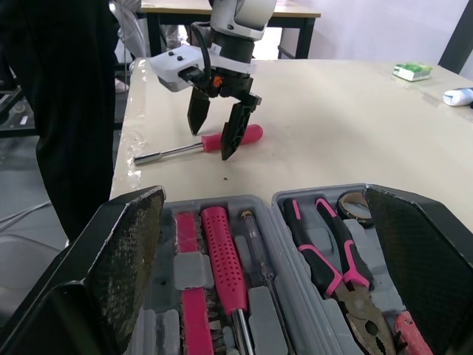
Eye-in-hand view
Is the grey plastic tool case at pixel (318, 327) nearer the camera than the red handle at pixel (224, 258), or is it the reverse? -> grey plastic tool case
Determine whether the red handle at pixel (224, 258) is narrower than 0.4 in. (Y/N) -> N
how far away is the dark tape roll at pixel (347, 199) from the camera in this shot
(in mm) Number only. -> 294
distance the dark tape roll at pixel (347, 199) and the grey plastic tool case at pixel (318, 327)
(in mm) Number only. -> 143
